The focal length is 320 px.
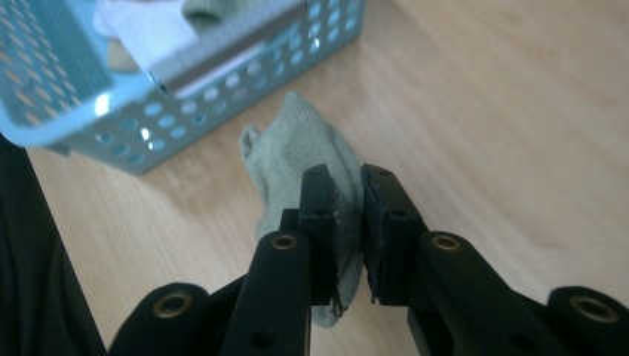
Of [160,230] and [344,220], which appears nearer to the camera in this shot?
[344,220]

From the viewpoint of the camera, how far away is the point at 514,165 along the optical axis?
206 mm

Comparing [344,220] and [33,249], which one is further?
[33,249]

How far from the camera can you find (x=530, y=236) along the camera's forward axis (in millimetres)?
193

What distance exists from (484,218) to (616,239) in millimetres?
76

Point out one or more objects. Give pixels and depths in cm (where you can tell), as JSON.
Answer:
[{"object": "pale green sock", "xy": [297, 159], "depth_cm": 11.3}, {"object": "basket", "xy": [67, 111]}]

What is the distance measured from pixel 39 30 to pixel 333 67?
213 millimetres

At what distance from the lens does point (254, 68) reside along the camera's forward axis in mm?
193

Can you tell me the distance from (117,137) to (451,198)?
19.5 cm

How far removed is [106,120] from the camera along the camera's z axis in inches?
5.87

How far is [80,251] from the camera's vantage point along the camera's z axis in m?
0.203

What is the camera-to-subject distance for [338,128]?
21.9cm

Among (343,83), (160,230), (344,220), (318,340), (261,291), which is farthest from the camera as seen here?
(343,83)

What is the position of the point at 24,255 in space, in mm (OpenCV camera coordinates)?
(-212, 57, 234)

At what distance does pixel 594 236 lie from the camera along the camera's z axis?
0.628 feet

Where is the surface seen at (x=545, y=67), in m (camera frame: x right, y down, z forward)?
(0.164, -0.078, 0.227)

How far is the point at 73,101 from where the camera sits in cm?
20.6

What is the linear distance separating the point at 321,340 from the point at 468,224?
4.38 inches
